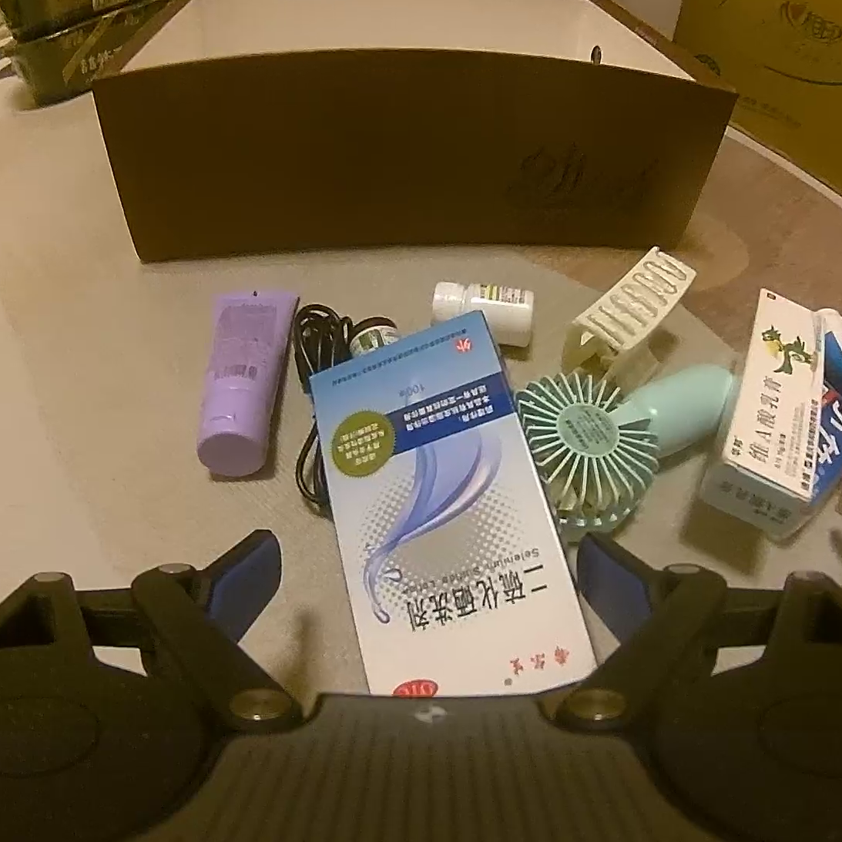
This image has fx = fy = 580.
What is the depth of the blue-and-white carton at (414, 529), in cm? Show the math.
Physical size ~ 6.3 cm
Edges: (339, 552), (543, 492)
Apparent size = sqrt((543 - 339)**2 + (552 - 492)**2) = 213 px
Depth = focal length * physical size / apparent size = 580 * 6.3 / 213 = 17.2 cm
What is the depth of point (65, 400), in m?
0.24
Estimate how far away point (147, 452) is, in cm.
23.1
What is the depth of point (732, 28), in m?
0.45
